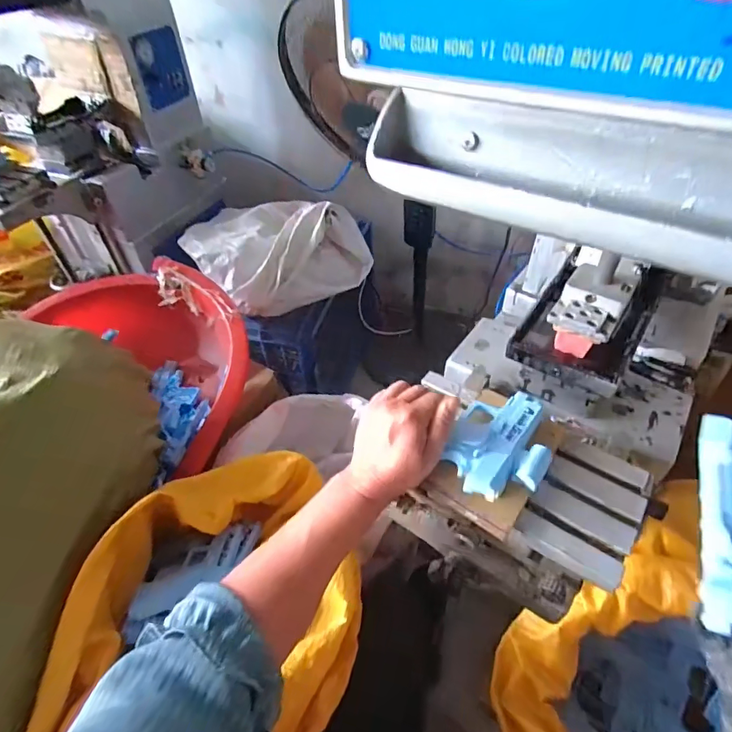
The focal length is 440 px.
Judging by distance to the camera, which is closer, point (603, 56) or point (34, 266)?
point (603, 56)

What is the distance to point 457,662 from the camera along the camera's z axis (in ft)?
2.353

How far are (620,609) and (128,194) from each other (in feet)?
4.677

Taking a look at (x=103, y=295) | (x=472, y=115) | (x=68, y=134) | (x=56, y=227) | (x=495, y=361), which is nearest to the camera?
(x=472, y=115)

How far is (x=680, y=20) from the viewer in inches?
4.89

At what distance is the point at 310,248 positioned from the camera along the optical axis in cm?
111.7

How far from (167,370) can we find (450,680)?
86.7cm

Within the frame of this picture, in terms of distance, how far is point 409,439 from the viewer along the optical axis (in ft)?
1.184

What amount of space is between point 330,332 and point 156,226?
669 mm

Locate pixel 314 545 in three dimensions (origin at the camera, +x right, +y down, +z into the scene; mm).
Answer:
(-41, 141, 346)

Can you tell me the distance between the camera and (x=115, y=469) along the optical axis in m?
0.524

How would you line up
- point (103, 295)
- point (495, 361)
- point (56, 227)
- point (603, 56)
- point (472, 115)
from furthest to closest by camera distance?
point (56, 227) → point (103, 295) → point (495, 361) → point (472, 115) → point (603, 56)

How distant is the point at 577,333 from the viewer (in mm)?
464

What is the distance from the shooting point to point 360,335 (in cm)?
169.8

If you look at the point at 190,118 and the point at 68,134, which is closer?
the point at 68,134

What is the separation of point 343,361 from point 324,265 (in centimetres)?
51.4

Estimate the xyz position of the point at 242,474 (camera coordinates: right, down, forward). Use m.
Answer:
(-0.167, 0.147, 0.593)

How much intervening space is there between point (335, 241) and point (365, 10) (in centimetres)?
105.3

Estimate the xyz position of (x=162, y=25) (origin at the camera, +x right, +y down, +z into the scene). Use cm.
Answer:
(-56.0, -93.8, 120.9)

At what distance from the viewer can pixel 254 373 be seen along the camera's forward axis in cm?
106.2

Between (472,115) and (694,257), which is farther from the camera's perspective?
(472,115)

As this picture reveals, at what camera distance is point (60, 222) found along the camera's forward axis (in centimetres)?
129.0

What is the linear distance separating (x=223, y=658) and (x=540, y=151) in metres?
0.355
